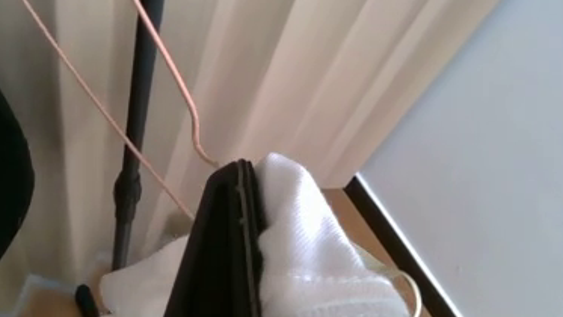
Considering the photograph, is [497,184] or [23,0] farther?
[497,184]

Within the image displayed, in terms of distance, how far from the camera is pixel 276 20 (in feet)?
2.96

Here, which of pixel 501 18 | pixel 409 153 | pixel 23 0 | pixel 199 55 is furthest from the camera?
pixel 409 153

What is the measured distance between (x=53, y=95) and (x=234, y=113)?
414mm

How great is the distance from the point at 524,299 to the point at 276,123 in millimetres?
814

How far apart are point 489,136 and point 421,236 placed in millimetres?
397

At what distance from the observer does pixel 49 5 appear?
63.0 centimetres

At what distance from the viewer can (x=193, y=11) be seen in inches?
31.21

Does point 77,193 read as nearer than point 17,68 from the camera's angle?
No

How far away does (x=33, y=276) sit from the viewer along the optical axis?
1.25 metres

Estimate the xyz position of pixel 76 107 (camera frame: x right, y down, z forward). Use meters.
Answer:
(-0.337, -0.084, 0.787)

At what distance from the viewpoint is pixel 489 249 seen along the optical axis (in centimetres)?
139.9

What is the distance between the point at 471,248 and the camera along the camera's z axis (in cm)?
143.9

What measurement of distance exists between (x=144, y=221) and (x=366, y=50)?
0.67m

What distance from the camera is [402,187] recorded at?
1.57 meters

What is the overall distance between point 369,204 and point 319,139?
429mm

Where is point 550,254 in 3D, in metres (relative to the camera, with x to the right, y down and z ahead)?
(0.651, 0.238, 1.274)

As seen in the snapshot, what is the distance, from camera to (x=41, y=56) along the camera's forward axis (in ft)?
2.25

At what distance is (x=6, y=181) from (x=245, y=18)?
0.47m

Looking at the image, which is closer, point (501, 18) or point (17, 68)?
point (17, 68)

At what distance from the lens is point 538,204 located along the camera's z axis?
1264 mm

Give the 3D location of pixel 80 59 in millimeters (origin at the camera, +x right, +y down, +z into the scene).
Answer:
(-303, -150, 730)

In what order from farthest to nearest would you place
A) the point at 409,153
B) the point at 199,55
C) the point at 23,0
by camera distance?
the point at 409,153
the point at 199,55
the point at 23,0
